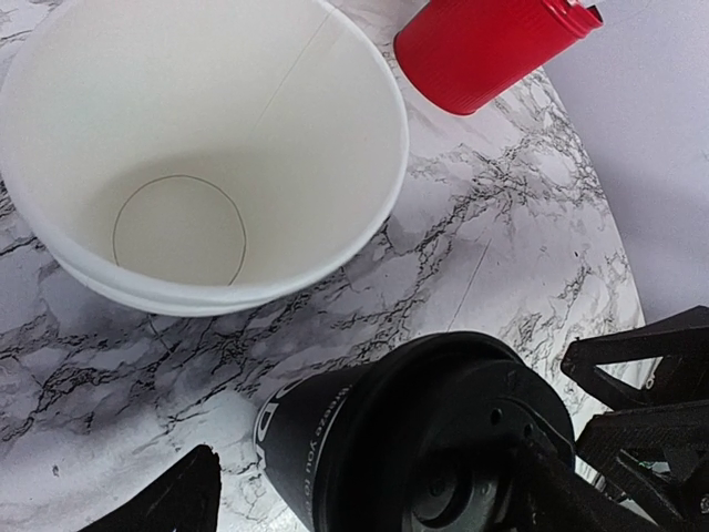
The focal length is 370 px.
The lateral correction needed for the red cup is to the right.
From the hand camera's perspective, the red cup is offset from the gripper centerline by 14 cm up.
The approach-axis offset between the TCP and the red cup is 23 cm.
